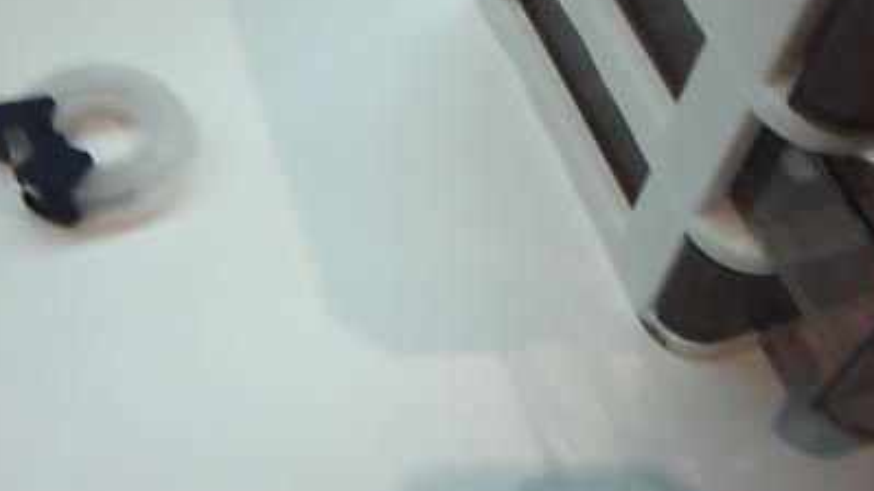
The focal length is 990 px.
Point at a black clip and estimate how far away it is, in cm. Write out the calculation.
Location: (47, 163)
Edges: (6, 101), (80, 215)
Apparent span = sqrt((80 - 6)^2 + (215 - 101)^2) = 136 px
Real span: about 4.0 cm
Distance = focal length * real span / apparent span = 990 * 4.0 / 136 = 29.1 cm
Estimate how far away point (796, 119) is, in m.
0.20
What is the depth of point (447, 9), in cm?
36.2
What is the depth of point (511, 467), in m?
0.27
